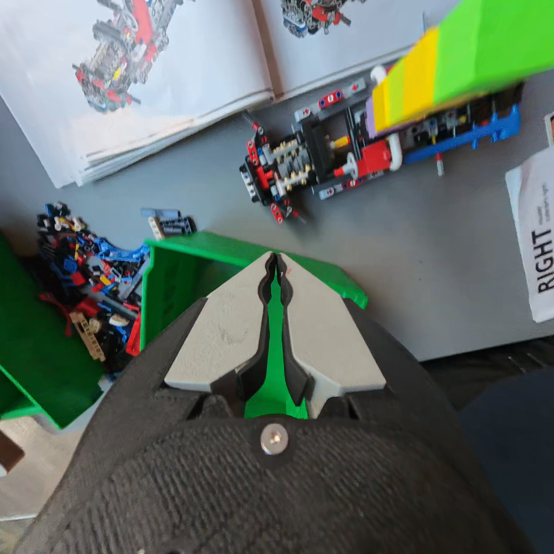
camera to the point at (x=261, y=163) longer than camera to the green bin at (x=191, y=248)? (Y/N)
Y
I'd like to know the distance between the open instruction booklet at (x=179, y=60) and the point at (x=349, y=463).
30 cm
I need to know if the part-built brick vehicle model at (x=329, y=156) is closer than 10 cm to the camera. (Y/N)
N
